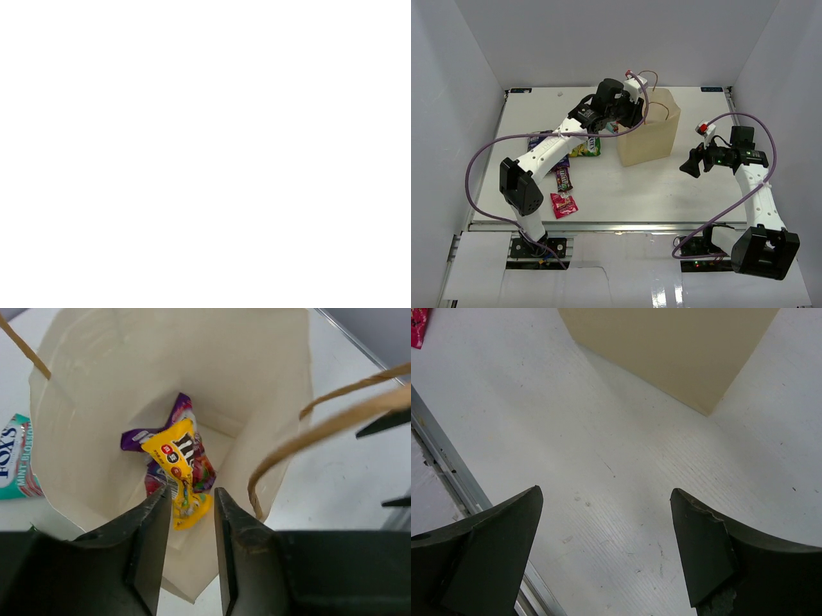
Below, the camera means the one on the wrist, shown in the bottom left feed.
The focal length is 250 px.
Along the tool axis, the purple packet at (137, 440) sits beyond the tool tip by 150 mm.
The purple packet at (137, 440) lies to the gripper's left.
